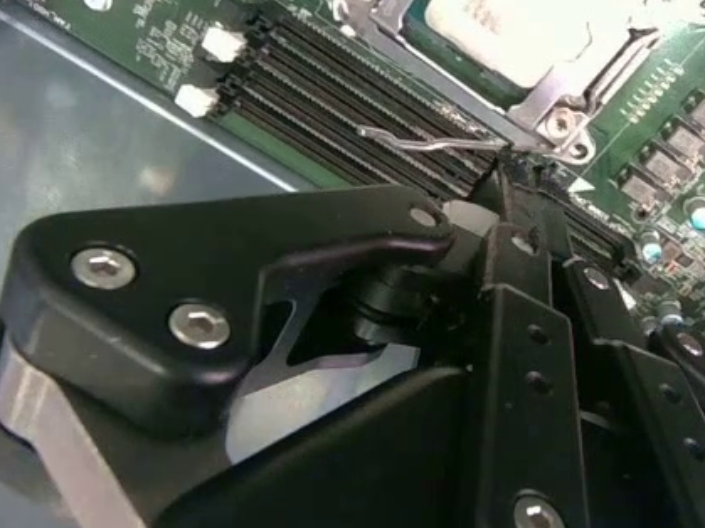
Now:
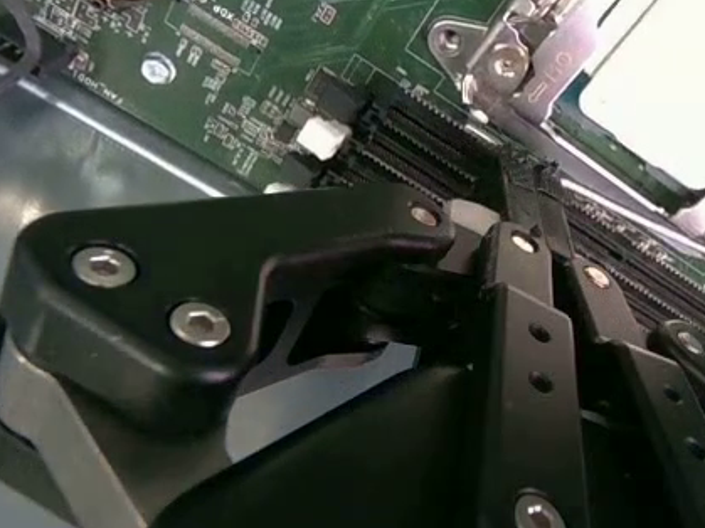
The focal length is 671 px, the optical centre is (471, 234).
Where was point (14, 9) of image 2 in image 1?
out of view
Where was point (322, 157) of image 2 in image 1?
[223, 60]
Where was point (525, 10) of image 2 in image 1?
out of view
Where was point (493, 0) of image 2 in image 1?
out of view
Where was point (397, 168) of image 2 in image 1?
[290, 78]
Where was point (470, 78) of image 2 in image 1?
out of view
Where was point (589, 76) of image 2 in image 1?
out of view
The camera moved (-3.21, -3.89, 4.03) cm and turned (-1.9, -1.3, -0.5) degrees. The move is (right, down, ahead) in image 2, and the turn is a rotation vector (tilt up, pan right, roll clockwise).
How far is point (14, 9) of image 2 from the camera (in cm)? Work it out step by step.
Same point in image 1: out of view, so can't triangulate
Estimated depth ≈ 13.6 cm
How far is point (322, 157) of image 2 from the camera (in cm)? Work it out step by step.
Same point in image 1: (223, 60)
Lens distortion: small
With the camera's turn undone = (223, 60) rotated by (1.9, 1.3, 0.5) degrees = (240, 35)
Shift in y = 35 - 157 = -122 px
Pixels from centre = 35 - 234 = -199 px
Depth = (focal length × move down - pixels from centre × move ahead) / shift = (671 × (-3.89) - (-199) × 4.03) / (-122) = (-2610.19 - (-801.97)) / (-122) = -1808.22 / (-122) = 14.8 cm
